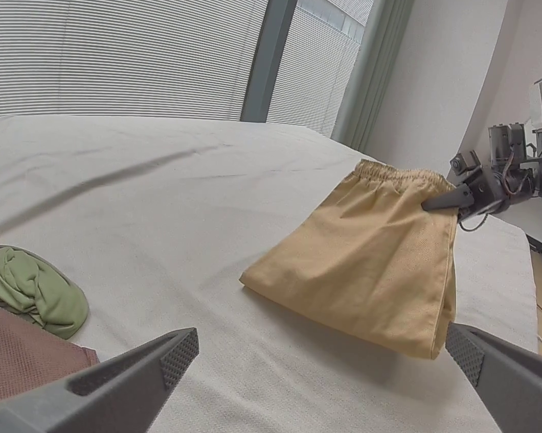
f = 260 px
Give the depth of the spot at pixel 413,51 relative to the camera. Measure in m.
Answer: 1.678 meters
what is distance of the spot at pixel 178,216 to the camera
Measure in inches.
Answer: 18.3 inches
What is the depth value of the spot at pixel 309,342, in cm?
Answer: 29.7 centimeters
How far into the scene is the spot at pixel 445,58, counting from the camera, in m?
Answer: 1.526 meters
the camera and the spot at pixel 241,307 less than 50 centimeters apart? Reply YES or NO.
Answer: YES
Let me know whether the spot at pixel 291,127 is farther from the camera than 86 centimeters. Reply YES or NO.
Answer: YES
